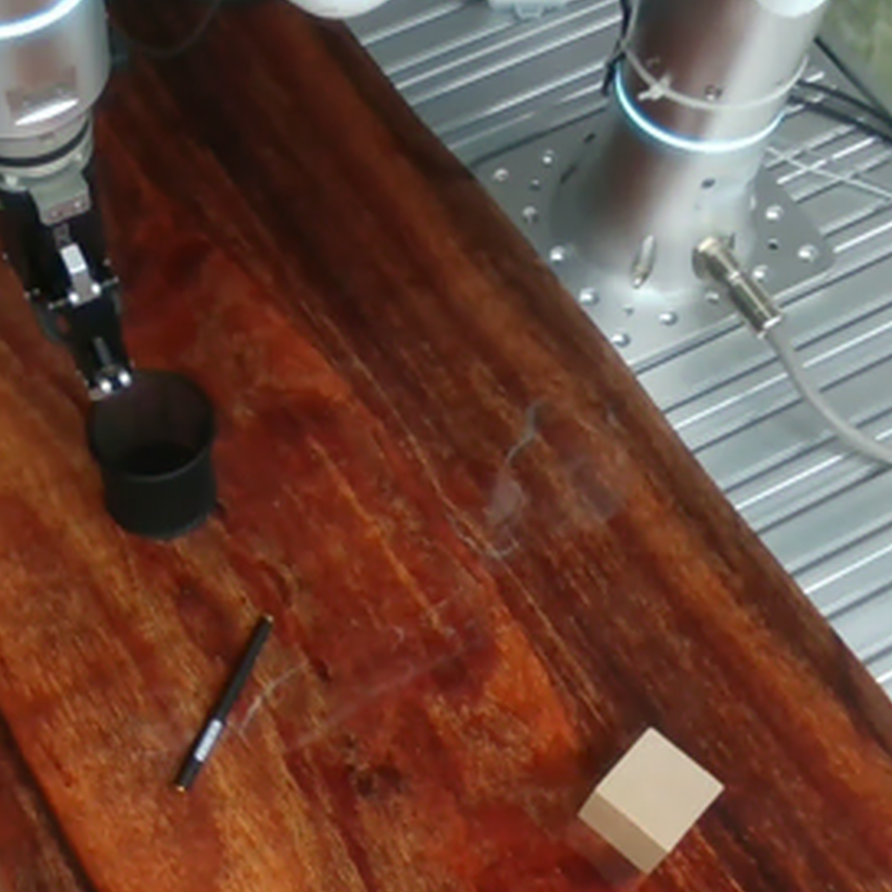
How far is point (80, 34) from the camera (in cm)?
71.2
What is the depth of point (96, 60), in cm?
73.9
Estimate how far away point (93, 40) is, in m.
0.727
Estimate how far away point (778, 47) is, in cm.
99.6
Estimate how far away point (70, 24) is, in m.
0.701
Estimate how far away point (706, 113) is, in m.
1.047
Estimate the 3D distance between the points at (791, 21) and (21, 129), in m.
0.527
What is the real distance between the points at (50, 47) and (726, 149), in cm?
56.2
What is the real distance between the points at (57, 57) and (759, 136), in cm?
57.7
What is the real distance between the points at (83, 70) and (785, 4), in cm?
48.2
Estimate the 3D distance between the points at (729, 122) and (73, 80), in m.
0.524
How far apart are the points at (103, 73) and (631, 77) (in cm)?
47.3
